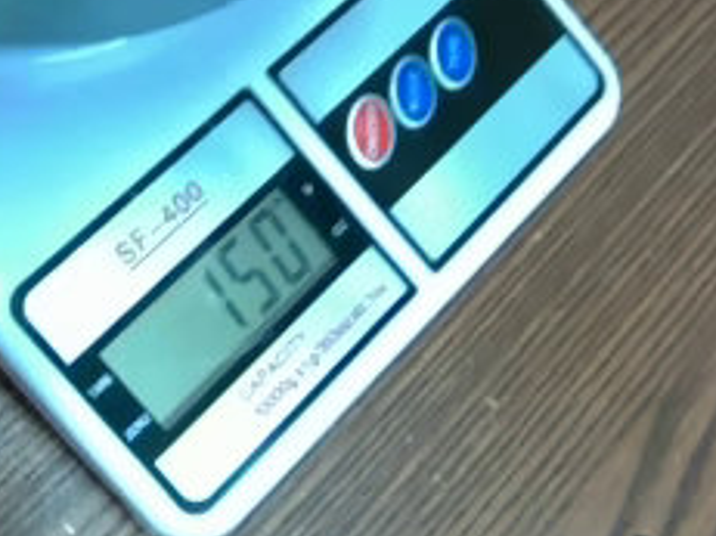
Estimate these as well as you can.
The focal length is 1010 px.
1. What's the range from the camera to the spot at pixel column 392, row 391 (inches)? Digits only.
9.0
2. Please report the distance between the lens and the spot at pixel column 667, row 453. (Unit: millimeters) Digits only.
253
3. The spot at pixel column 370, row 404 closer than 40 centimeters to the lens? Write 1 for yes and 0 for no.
1
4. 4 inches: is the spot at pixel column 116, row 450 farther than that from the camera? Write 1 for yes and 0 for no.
1
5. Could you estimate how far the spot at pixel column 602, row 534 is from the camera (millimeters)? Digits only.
241
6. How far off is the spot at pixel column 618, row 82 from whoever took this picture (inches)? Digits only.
10.0
